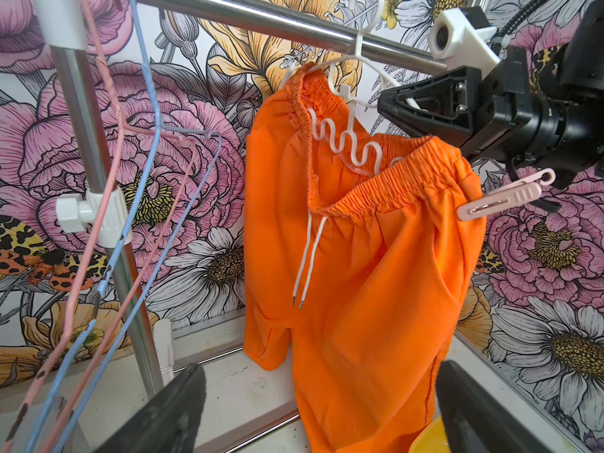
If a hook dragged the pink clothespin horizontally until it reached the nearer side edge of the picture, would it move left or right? right
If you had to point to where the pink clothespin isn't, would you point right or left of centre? left
